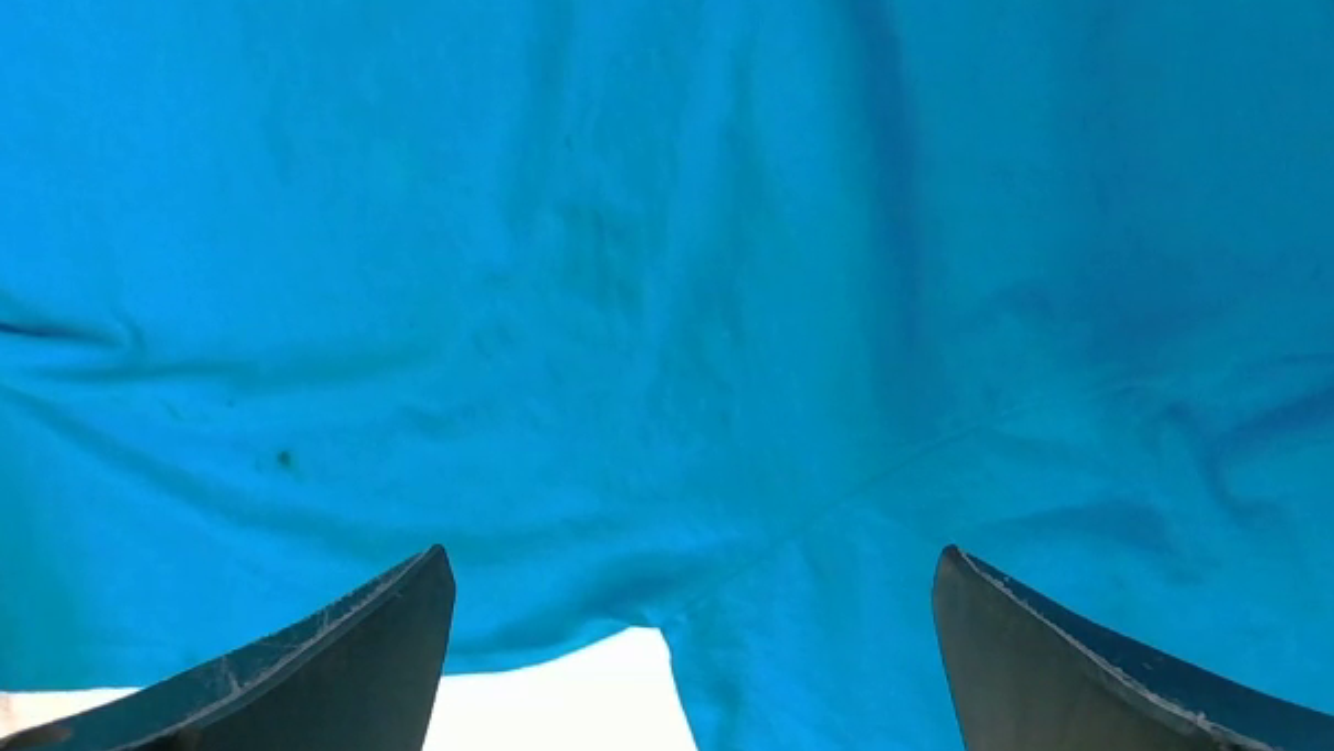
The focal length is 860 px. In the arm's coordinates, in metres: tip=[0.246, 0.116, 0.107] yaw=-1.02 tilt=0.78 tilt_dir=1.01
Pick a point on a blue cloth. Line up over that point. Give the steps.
Blue cloth: pixel (692, 274)
Going straight down, the gripper lands at: (834, 470)
Gap right in the picture: about -0.042 m
Gap up in the picture: about 0.053 m
Picture right, in the arm's axes = (cos(yaw), sin(yaw)) = (cos(-1.02), sin(-1.02)) = (0.523, -0.852)
Picture up, in the arm's axes = (-sin(yaw), cos(yaw)) = (0.852, 0.523)
Move = gap right * picture right + gap up * picture up = -0.042 * (0.523, -0.852) + 0.053 * (0.852, 0.523) = (0.023, 0.064) m
New position = tip + move = (0.246, 0.116) + (0.023, 0.064) = (0.269, 0.180) m
Distance to move = sqrt(0.023^2 + 0.064^2) = 0.068 m
Lined up to begin with (within 0.02 m)? 0.068 >= 0.02, so no
